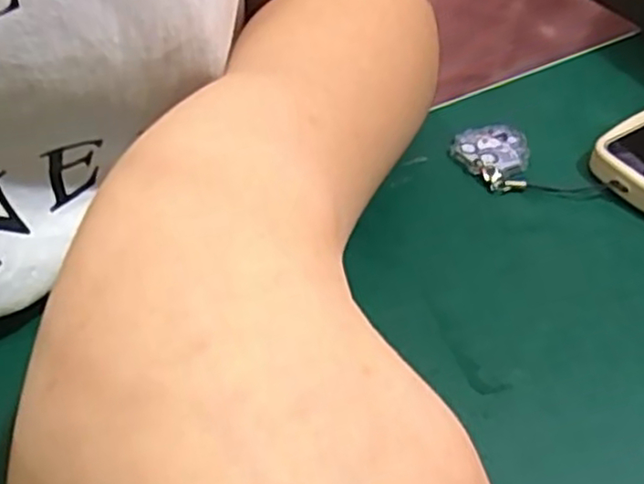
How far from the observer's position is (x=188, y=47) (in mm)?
230

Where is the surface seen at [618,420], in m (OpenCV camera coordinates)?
(0.092, 0.055, 0.231)

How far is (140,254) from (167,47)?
0.117 meters

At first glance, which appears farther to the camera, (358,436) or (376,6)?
(376,6)

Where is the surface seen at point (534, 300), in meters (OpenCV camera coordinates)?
(0.077, 0.021, 0.267)

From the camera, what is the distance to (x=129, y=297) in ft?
0.395

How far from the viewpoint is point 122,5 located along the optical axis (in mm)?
202

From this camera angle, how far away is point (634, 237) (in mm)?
277

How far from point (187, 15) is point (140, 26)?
0.017 metres

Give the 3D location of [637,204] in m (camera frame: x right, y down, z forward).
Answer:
(0.121, -0.015, 0.285)

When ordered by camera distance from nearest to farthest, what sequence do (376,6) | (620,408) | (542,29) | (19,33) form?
(19,33), (620,408), (376,6), (542,29)

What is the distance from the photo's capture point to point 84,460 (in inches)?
4.40

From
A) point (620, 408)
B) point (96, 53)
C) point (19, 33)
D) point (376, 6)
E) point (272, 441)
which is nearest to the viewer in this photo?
point (272, 441)

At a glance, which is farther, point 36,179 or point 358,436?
point 36,179

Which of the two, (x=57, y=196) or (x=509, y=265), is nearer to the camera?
(x=57, y=196)

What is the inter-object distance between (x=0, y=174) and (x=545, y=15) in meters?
0.420

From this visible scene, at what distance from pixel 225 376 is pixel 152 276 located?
0.022 m

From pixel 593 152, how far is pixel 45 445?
0.251m

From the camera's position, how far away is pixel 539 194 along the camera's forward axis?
0.967 feet

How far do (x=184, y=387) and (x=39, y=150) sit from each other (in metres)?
0.140

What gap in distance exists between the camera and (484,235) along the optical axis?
0.289m

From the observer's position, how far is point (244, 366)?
0.116 meters

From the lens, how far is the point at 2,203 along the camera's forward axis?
0.739 feet
